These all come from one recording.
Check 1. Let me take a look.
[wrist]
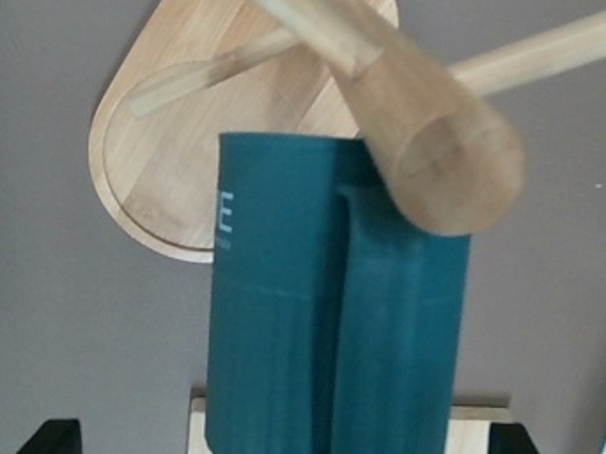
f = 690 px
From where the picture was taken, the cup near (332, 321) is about 171 mm away.
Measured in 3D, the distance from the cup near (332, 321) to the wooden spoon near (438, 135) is 69 mm.
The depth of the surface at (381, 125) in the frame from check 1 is 132 mm.
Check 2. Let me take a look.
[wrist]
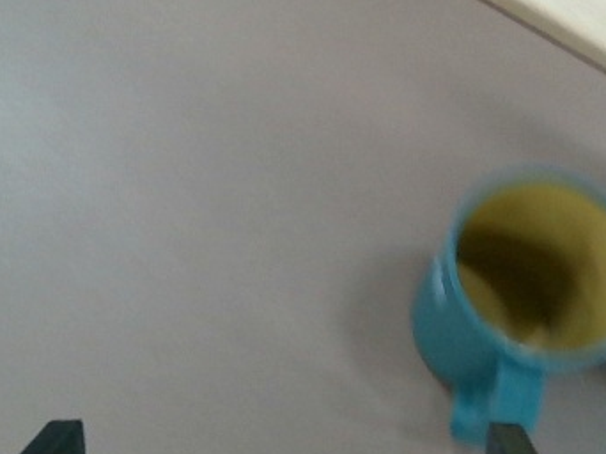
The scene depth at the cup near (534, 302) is 362 mm.
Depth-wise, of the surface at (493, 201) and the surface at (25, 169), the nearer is the surface at (493, 201).
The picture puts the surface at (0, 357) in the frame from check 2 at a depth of 341 mm.
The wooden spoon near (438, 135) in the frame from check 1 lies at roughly 117 mm from the camera.
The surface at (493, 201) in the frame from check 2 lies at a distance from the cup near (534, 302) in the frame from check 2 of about 78 mm.
